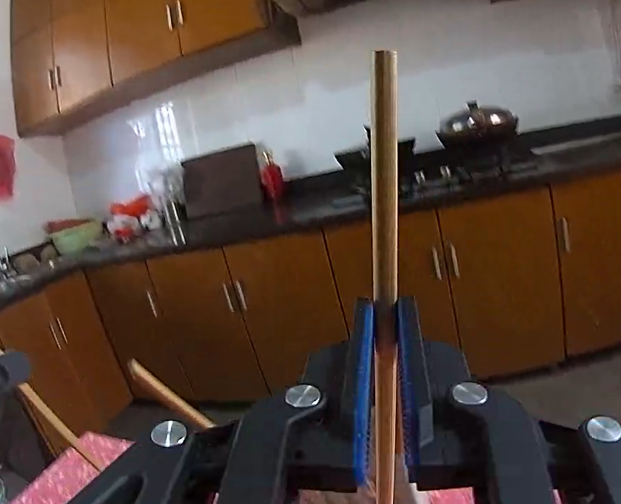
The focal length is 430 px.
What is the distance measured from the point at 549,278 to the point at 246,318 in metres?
1.062

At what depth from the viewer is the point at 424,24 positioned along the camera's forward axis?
1.620 metres

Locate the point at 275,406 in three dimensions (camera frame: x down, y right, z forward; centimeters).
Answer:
(3.0, -0.7, 8.1)

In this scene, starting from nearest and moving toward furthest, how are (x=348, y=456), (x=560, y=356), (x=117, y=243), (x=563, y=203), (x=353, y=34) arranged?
(x=348, y=456)
(x=563, y=203)
(x=560, y=356)
(x=353, y=34)
(x=117, y=243)

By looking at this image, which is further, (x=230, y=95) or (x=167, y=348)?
(x=230, y=95)

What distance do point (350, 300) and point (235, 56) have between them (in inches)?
44.95

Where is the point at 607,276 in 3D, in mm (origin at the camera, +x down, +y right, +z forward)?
(109, 972, 1199)

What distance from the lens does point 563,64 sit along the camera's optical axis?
1.498 meters

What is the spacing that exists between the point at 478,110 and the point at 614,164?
0.511m

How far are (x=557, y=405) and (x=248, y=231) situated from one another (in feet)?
3.914

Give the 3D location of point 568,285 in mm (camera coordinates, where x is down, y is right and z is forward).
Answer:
(130, 833, 1244)

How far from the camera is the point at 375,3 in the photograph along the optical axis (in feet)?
5.413

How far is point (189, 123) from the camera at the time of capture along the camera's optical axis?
2.035 metres

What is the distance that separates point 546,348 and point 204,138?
174.8 centimetres

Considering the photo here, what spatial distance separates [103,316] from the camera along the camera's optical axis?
1799mm

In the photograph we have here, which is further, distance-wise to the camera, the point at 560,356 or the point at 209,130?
the point at 209,130

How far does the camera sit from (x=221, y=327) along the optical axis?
161.8 cm

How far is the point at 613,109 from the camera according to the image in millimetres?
1482

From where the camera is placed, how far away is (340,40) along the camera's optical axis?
68.35 inches

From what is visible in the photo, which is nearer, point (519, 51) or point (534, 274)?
point (534, 274)

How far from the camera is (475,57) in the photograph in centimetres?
160.1

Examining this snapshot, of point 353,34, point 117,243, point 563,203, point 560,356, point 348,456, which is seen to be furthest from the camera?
point 117,243

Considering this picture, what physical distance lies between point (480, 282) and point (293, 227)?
630mm
